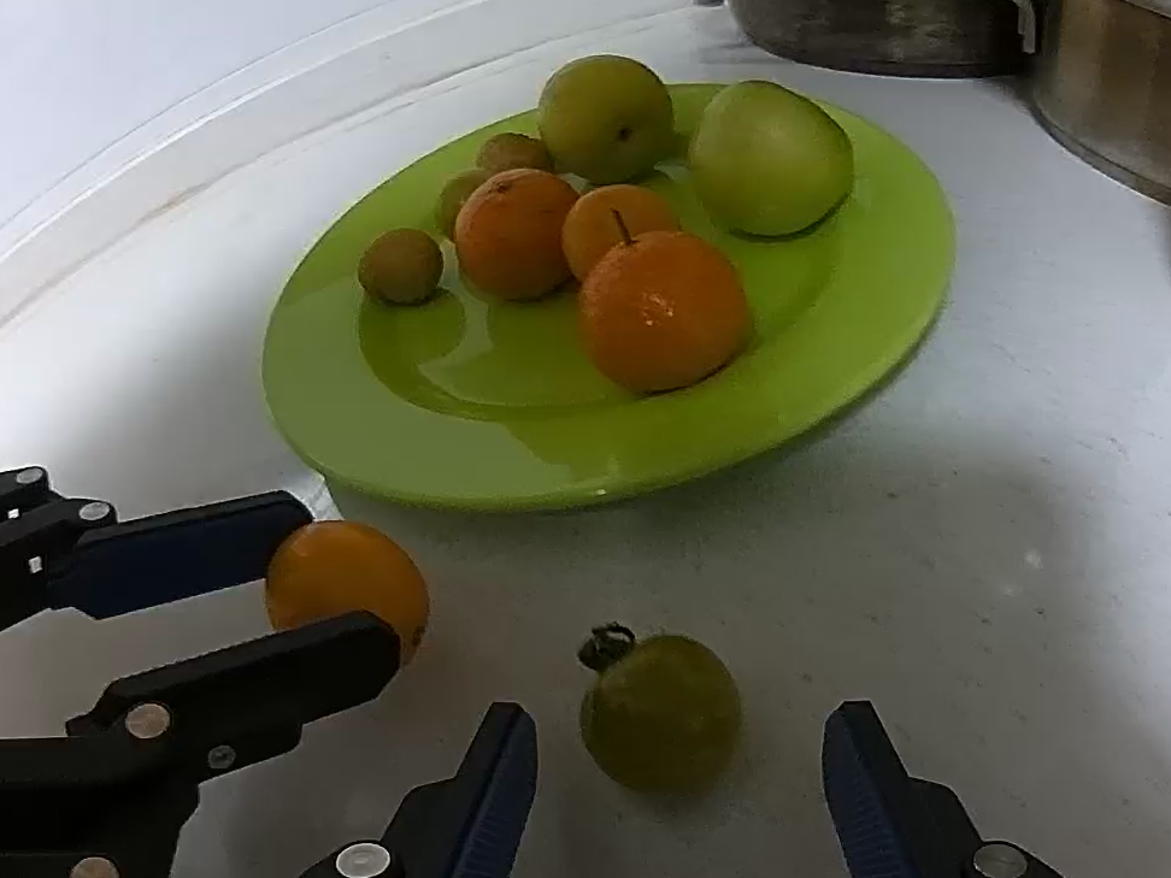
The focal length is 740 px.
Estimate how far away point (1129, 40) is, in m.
0.188
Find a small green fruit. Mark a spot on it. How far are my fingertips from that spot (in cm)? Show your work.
Where the fingertips would meet: pixel (685, 723), depth ≈ 12.9 cm
Small green fruit: pixel (662, 713), depth ≈ 11.9 cm
Ahead = object depth - fingertip depth = 11.9 - 12.9 = -1.0 cm
Right of the fingertips ≈ -0.4 cm
Down from the fingertips ≈ -0.5 cm
Total distance = √(ahead² + right² + down²) = √((-1.0)² + (-0.4)² + (-0.5)²) = 1.2 cm
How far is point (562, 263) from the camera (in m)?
0.205
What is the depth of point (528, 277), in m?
0.206
